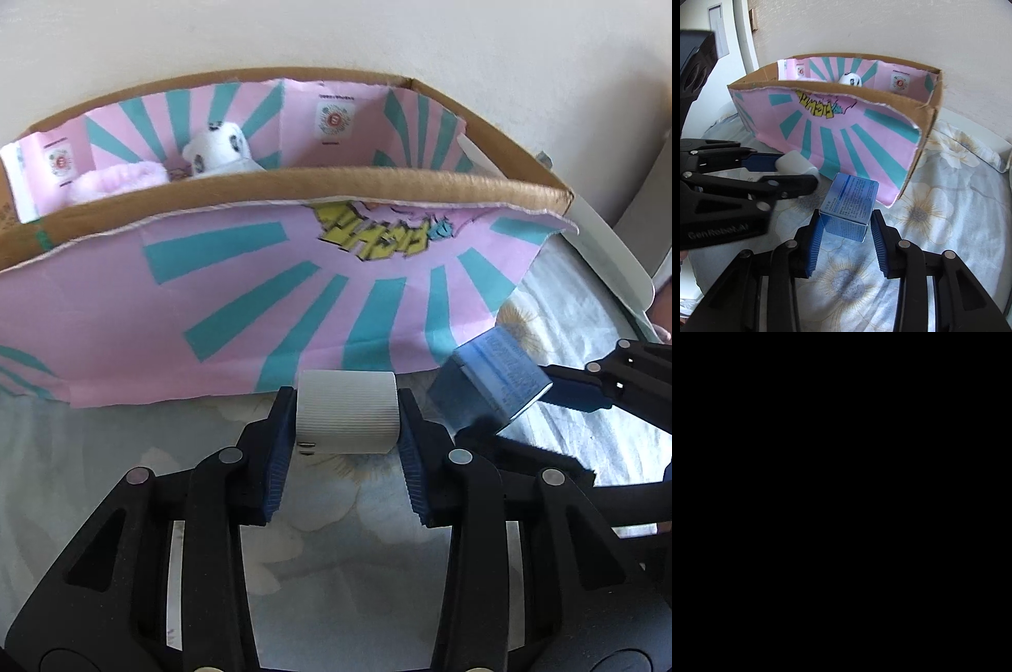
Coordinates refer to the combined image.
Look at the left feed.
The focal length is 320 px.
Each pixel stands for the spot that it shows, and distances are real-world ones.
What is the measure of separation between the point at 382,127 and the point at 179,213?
0.690 feet

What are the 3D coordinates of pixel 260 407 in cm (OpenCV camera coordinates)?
(-3.9, 3.6, 15.9)

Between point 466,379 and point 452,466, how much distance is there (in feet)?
0.214

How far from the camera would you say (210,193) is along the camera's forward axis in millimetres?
74

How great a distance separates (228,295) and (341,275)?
0.041 meters

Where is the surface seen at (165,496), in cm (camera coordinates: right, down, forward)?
(-4.4, 4.1, 6.5)

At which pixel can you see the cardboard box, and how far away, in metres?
[397,178], 0.086 metres

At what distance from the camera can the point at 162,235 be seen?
3.07 inches

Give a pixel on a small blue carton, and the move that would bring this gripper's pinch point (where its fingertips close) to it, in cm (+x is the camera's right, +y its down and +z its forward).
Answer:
(490, 377), offset (6.3, -1.5, -0.7)

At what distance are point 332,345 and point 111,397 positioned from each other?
119 mm

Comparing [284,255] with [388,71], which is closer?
[284,255]

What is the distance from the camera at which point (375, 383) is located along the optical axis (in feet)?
0.372

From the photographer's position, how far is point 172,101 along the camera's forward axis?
16.4 cm

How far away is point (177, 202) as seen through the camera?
7.2 cm

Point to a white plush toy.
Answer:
[217,147]

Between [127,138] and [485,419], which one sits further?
[127,138]

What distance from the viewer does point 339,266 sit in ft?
0.361

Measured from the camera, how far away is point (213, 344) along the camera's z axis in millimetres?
125

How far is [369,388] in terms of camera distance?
112 millimetres

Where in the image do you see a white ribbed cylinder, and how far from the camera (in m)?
(346, 414), 0.106 m

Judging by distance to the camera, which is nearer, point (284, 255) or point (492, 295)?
point (284, 255)
